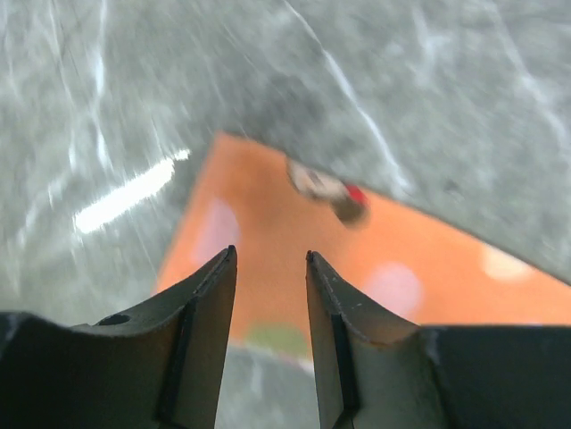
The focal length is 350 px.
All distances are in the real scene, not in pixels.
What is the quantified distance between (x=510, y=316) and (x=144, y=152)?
287 mm

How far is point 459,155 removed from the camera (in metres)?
0.236

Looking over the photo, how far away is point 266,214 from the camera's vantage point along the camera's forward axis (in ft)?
0.712

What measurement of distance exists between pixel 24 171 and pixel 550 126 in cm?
33.7

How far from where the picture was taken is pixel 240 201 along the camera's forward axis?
0.212m

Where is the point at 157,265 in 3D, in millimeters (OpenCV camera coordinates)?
(-76, 29, 209)

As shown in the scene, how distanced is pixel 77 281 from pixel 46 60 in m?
0.120

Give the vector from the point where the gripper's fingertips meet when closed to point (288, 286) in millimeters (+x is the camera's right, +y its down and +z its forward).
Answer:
(9, 28, 81)

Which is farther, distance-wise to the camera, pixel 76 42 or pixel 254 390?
pixel 254 390

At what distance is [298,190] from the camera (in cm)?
21.8

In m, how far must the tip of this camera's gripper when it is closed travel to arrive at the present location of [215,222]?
0.073

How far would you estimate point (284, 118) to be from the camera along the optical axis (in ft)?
0.678

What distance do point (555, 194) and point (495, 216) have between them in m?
0.053

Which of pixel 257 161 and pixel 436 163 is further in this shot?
pixel 436 163

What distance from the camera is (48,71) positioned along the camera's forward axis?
17.7cm

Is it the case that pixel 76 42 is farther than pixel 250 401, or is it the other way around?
pixel 250 401

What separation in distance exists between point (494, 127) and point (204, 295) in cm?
23.4

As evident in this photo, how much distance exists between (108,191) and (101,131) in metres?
0.033

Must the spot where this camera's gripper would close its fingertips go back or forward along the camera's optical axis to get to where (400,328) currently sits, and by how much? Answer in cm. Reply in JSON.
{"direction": "back", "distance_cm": 8.0}

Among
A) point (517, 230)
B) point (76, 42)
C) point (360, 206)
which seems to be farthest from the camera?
point (517, 230)

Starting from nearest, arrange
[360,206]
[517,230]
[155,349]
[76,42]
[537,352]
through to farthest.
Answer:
[537,352] < [155,349] < [76,42] < [360,206] < [517,230]

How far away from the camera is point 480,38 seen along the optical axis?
0.728 ft

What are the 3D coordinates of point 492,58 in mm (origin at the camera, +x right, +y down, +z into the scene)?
(137, -104, 226)

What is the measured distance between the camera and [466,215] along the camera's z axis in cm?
24.7

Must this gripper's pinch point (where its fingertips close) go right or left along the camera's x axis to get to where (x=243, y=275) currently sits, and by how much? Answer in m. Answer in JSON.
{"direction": "left", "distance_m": 0.020}

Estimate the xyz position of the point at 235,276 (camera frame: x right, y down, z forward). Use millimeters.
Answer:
(-21, 25, 146)

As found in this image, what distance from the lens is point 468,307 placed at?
0.258m
